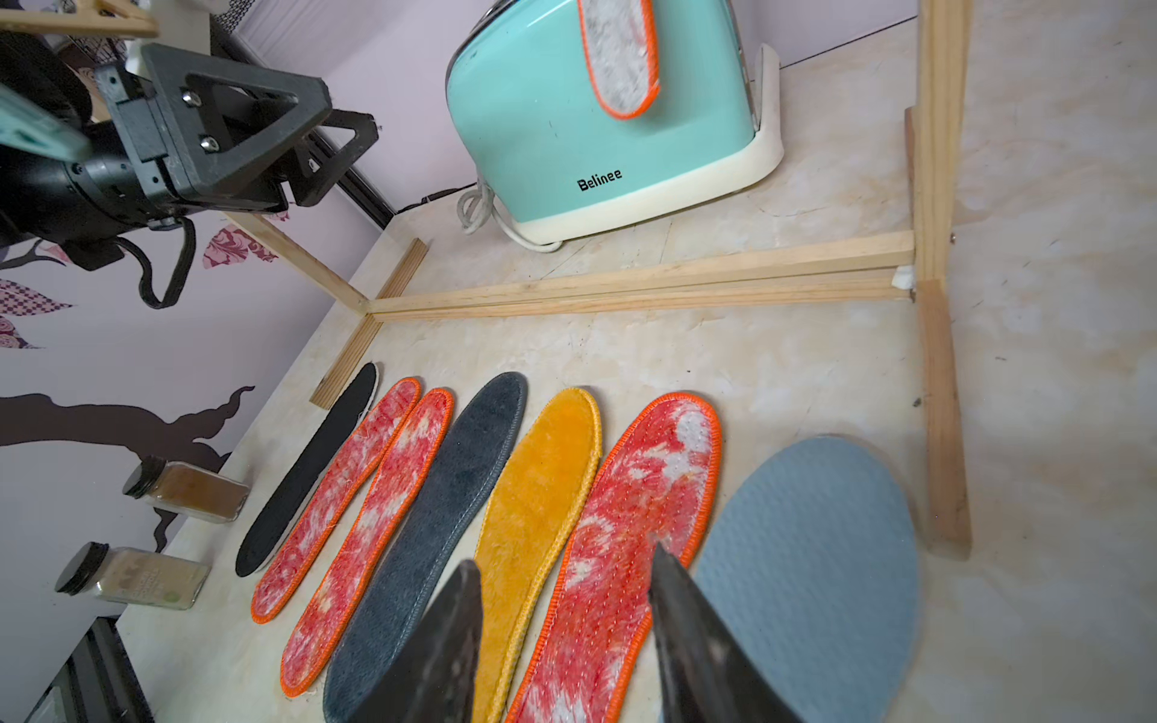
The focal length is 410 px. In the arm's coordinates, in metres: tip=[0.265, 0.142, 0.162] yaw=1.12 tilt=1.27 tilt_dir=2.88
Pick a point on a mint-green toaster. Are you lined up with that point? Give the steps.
Mint-green toaster: at (580, 172)
Where the gripper would land if it went straight down: (724, 668)
Gap right in the picture ≈ -0.022 m
Gap up in the picture ≈ 0.333 m
Picture right, in the arm's axes = (cos(yaw), sin(yaw)) = (cos(1.12), sin(1.12)) = (0.436, 0.900)
Picture up, in the arm's axes = (-sin(yaw), cos(yaw)) = (-0.900, 0.436)
Move = gap right × picture right + gap up × picture up = -0.022 × (0.436, 0.900) + 0.333 × (-0.900, 0.436) = (-0.309, 0.125) m
Target = tip + move = (0.265, 0.142) + (-0.309, 0.125) = (-0.044, 0.267) m
Length of the move = √((-0.309)² + 0.125²) = 0.333 m
Lined up (within 0.02 m)? 0.333 ≥ 0.02, so no
